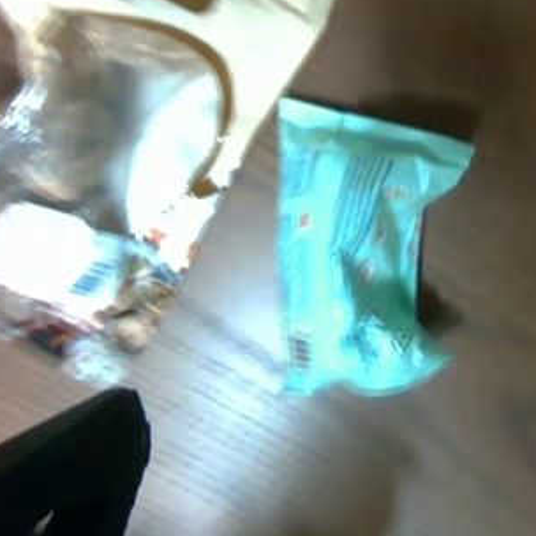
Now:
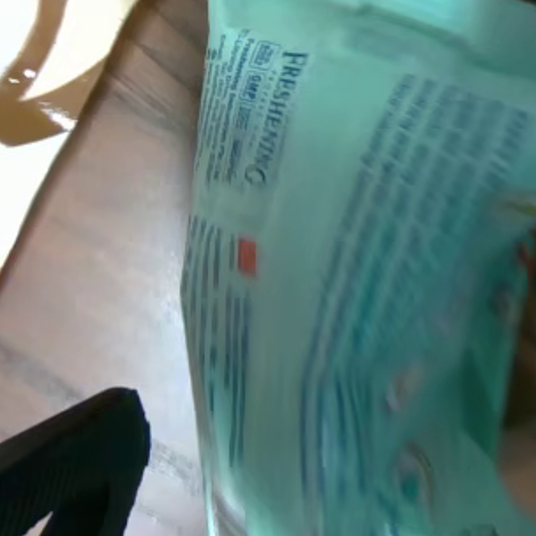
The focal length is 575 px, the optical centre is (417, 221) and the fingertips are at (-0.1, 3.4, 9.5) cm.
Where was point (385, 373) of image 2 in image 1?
[358, 259]
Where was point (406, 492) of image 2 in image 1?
[369, 316]
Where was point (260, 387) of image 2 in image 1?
[312, 273]
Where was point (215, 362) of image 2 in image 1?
[290, 269]
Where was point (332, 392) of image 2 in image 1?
[338, 268]
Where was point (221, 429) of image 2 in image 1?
[294, 296]
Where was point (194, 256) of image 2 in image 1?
[284, 230]
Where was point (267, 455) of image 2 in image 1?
[313, 297]
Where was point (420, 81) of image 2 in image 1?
[358, 154]
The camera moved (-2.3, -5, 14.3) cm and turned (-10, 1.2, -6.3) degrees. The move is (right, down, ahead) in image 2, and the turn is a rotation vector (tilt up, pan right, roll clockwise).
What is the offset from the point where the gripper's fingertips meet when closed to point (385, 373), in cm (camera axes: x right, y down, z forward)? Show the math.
In image 1: (358, 259)
Lens distortion: small
Corrected for the turn = (358, 259) rotated by (10, -1.2, 6.3) degrees = (347, 151)
Parallax in y = 151 - 373 = -222 px
Pixels from centre = 151 - 221 = -70 px
Depth = (focal length · move down - pixels from centre · move ahead) / parallax = (575 · (-5) - (-70) · 14.3) / (-222) = (-2875 - (-1001)) / (-222) = -1874 / (-222) = 8.4 cm
Right of the camera = (x - centre x) · depth / focal length = (385 - 417) · 8.4 / 575 = -0.5 cm
Down from the camera = (y - centre y) · depth / focal length = (373 - 221) · 8.4 / 575 = 2.2 cm
From the fingertips = (right, down, depth) - fingertips = (-0.5, 2.2, 8.4) - (-0.1, 3.4, 9.5) = (-0.4, -1.2, -1.1) cm
Would the fingertips close on that exact spot? maybe
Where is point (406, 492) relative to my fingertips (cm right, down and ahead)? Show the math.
In image 1: (369, 316)
Lens distortion: small
Corrected for the turn = (369, 316) rotated by (10, -1.2, 6.3) degrees = (353, 209)
Parallax in y = 209 - 492 = -283 px
Pixels from centre = 209 - 221 = -12 px
Depth = (focal length · move down - pixels from centre · move ahead) / parallax = (575 · (-5) - (-12) · 14.3) / (-283) = (-2875 - (-171.6)) / (-283) = -2703.4 / (-283) = 9.6 cm
Right of the camera = (x - centre x) · depth / focal length = (406 - 417) · 9.6 / 575 = -0.2 cm
Down from the camera = (y - centre y) · depth / focal length = (492 - 221) · 9.6 / 575 = 4.5 cm
From the fingertips = (right, down, depth) - fingertips = (-0.2, 4.5, 9.6) - (-0.1, 3.4, 9.5) = (-0.1, 1.1, 0.1) cm
Would the fingertips close on that exact spot? maybe
